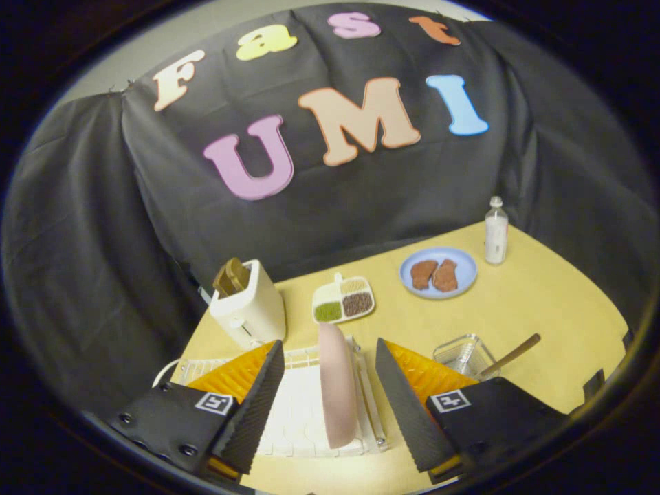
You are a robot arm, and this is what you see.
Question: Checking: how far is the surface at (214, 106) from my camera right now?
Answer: 544 millimetres

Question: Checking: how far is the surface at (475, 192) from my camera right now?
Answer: 745 millimetres

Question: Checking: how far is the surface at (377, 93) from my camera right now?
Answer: 592 millimetres

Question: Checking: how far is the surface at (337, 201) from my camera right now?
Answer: 805 millimetres

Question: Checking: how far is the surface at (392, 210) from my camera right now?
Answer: 835 millimetres

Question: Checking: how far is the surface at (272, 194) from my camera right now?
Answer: 762 millimetres

